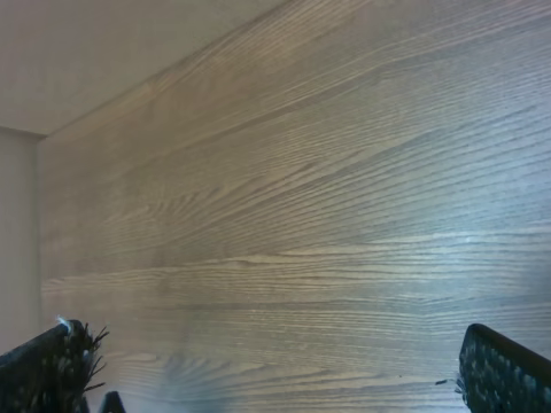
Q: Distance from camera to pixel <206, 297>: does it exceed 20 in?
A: yep
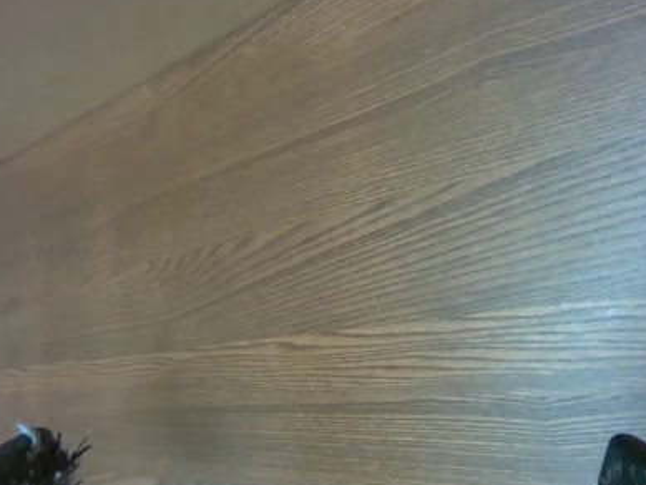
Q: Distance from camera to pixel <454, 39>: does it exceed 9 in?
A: yep
